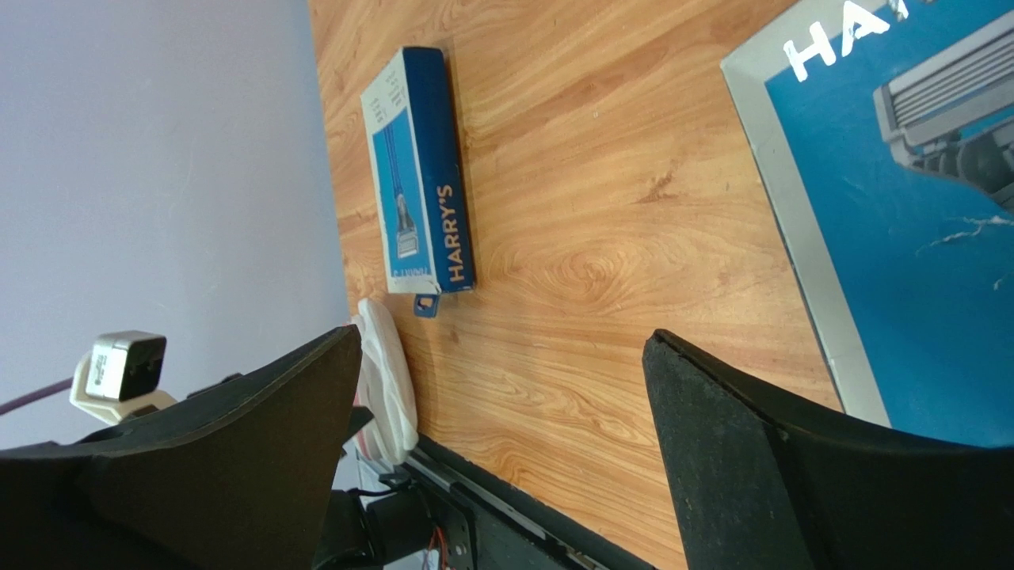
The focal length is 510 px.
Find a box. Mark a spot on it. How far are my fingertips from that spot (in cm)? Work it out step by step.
Where the fingertips would meet: pixel (498, 342), depth: about 14.9 cm
Box: pixel (406, 97), depth: about 39.2 cm
Forward = object depth - fingertip depth = 39.2 - 14.9 = 24.3 cm
Right of the fingertips: about -7.2 cm
Down from the fingertips: about -16.0 cm
Distance = sqrt(forward^2 + right^2 + down^2) = sqrt(24.3^2 + (-7.2)^2 + (-16.0)^2) = 30.0 cm
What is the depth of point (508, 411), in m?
0.397
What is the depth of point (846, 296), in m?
0.151
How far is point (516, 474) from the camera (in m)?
0.400
